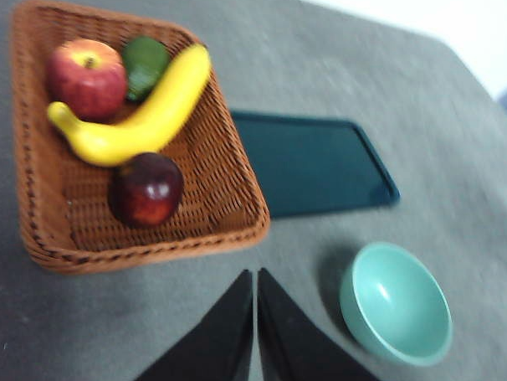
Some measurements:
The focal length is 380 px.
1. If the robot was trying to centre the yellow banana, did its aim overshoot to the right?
yes
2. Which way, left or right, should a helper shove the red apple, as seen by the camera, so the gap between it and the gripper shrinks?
right
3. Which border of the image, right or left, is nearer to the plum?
left
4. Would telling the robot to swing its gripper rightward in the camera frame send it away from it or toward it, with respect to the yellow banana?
away from it
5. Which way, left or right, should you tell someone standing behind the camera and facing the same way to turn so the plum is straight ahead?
left
